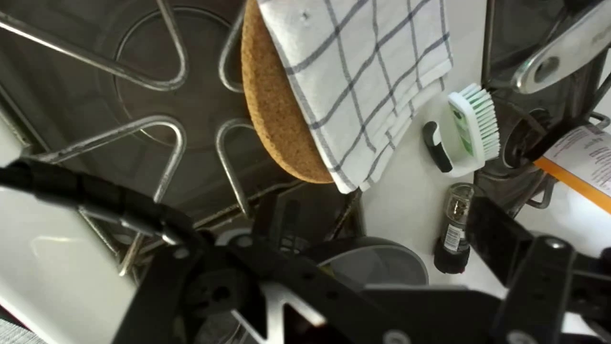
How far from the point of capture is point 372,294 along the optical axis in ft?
0.314

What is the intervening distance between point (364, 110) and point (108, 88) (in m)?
0.171

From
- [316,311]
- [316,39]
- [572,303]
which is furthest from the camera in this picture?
[316,39]

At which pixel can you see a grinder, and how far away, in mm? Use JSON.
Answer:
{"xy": [451, 239], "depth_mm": 452}

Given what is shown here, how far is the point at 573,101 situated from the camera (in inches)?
16.38

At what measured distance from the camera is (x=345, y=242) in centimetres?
32.1

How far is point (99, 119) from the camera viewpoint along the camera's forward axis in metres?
0.235

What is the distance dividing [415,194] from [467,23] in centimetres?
18.4

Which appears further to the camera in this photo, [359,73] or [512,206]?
[512,206]

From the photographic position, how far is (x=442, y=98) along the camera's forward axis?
0.346 m

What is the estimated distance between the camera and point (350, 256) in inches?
13.02

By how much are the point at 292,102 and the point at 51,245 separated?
204 mm

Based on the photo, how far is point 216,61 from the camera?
0.247 metres

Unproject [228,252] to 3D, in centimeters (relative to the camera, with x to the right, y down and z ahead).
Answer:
(-2.6, 2.5, 11.3)

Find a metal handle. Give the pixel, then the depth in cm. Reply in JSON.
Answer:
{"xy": [568, 57], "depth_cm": 36.1}

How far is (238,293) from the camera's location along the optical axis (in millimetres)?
115

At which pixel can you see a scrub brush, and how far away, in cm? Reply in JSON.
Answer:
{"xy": [470, 129], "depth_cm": 34.0}

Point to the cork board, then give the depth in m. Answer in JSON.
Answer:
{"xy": [281, 129], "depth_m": 0.217}

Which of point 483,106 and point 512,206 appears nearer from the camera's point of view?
point 483,106

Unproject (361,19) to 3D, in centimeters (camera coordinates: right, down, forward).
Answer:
(3.3, -9.3, 21.2)

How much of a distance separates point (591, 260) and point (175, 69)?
24.3cm
